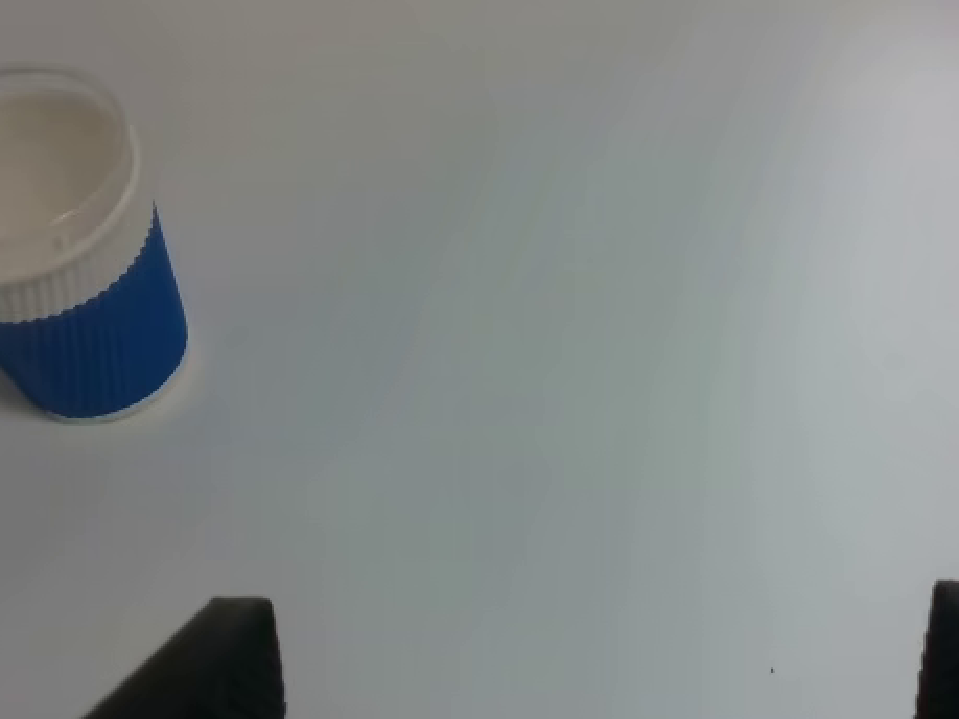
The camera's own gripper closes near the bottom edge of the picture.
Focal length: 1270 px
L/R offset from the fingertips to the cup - 14.5cm to the left
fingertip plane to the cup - 27.4cm
